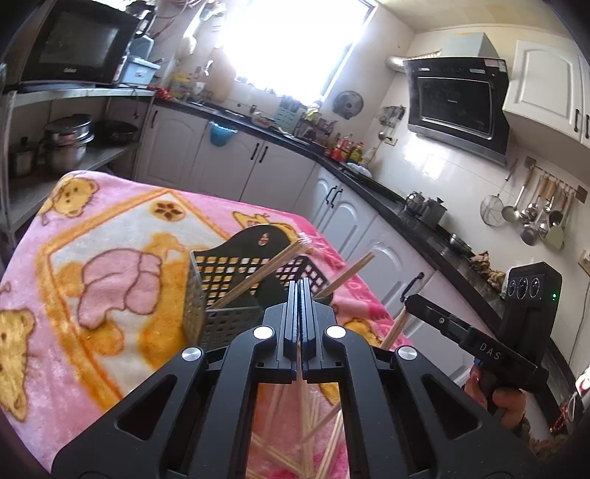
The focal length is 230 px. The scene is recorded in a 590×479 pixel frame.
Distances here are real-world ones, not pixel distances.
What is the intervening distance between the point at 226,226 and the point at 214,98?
1.642 m

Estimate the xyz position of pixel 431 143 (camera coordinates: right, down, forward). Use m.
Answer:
(0.985, -0.658, 1.325)

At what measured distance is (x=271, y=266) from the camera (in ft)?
0.770

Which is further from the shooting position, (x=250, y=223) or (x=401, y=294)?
(x=401, y=294)

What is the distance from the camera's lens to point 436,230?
1.159 m

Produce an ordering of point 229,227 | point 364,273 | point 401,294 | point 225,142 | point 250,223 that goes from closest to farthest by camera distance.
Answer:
point 229,227 < point 250,223 < point 401,294 < point 364,273 < point 225,142

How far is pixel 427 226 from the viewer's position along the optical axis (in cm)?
106.1

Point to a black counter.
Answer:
(369, 184)

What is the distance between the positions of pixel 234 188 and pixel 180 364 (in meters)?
1.602

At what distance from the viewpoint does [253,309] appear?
21.9 cm

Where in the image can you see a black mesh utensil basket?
(229, 272)

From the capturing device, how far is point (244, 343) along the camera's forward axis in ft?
0.233

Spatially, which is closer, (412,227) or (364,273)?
(412,227)

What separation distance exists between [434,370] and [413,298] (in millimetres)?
143

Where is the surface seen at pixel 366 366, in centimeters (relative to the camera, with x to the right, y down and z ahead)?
(2.2, 4.0, 5.8)

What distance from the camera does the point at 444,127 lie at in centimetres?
112.0

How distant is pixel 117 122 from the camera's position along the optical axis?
100.2 cm

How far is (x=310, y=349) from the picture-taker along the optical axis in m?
0.074

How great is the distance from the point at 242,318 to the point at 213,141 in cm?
134.6
